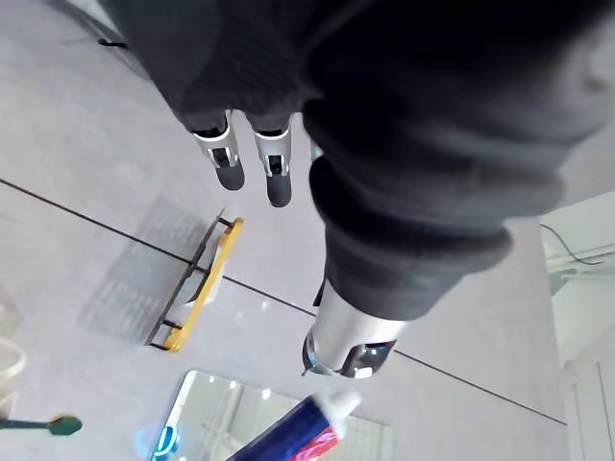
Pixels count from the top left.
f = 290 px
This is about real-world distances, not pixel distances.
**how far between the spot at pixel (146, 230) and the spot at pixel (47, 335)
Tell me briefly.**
Roughly 22.9 cm.

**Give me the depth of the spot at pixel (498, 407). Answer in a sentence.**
It's 90.5 cm away.

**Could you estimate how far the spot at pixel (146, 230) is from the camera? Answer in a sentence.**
It's roughly 58.2 cm from the lens.

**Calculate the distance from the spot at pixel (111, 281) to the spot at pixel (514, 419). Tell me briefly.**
Around 119.8 cm, point to point.

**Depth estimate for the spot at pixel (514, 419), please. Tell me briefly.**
Roughly 93.3 cm from the viewpoint.

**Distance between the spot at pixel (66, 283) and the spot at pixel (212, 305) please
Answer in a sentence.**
I'd say 24.6 cm.

